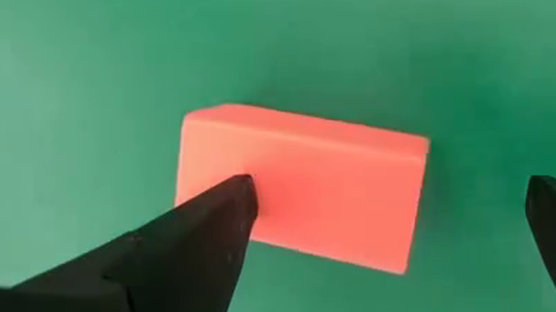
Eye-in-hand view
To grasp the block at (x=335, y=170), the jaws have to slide left.
